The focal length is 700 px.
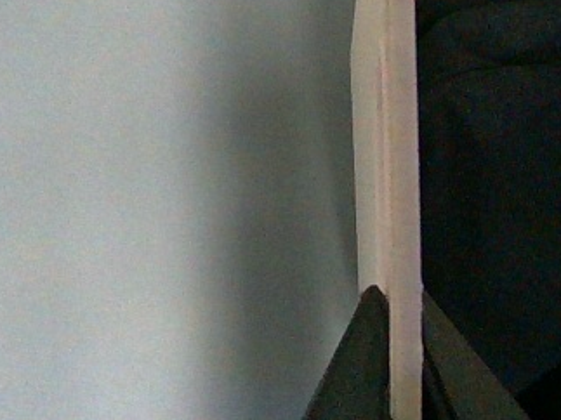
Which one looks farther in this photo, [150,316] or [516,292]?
[150,316]

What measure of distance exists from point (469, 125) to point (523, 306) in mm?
69

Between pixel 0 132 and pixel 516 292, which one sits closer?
pixel 516 292

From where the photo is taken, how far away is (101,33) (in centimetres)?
35.0

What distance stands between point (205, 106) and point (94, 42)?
65 mm

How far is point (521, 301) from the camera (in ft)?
0.813

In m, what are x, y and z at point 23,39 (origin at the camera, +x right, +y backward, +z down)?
(-0.129, -0.352, -0.086)

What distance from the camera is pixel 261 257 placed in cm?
33.8

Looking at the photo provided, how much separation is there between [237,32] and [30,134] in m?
0.114

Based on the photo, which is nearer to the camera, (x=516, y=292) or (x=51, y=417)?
(x=516, y=292)

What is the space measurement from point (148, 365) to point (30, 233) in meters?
0.087

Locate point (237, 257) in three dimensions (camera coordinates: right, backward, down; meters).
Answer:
(-0.021, -0.339, 0.023)

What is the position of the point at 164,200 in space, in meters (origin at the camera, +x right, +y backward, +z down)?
(-0.056, -0.343, -0.005)

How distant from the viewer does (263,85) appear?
343 mm

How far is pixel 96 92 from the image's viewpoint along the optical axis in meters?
0.348

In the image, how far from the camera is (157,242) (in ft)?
1.123

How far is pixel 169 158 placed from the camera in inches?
13.55

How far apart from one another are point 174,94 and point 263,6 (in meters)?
0.063

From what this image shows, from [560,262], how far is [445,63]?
86mm

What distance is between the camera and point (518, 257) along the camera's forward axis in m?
0.250

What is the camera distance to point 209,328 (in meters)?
0.338
